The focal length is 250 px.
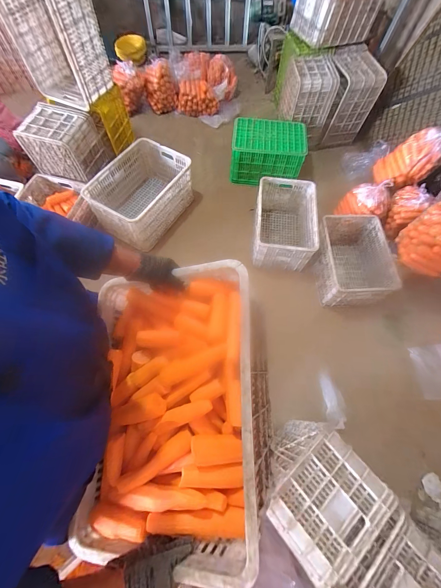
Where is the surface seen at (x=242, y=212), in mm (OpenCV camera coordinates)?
(166, -619, 1899)

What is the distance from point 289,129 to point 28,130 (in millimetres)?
1587

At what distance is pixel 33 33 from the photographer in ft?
4.65

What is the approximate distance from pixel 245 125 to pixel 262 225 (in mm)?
720

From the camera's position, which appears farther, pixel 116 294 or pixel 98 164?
pixel 98 164

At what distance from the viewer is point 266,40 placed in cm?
202.9

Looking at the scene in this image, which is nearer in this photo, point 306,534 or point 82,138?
point 306,534

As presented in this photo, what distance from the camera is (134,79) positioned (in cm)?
198.9

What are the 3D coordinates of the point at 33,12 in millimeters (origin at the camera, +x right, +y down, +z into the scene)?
(-993, -1497, 1332)

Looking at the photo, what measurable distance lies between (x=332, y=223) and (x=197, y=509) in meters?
1.64

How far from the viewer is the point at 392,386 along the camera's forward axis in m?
1.49

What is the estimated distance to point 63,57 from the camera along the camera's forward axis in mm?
1493

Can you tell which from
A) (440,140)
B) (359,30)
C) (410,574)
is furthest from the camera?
(359,30)

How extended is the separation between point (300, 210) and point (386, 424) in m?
1.39

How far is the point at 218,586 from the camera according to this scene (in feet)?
1.21

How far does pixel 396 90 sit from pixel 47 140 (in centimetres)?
242.5

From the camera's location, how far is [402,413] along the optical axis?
4.609 feet

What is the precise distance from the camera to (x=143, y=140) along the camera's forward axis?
1.61 meters

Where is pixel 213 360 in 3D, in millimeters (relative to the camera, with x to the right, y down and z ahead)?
(-15, 141, 528)

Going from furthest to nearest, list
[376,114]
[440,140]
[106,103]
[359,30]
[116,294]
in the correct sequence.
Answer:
[376,114] > [359,30] > [106,103] > [440,140] > [116,294]

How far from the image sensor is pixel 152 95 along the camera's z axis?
6.775 feet

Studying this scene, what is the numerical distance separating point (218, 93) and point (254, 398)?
8.025ft

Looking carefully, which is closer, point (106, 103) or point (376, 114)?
point (106, 103)
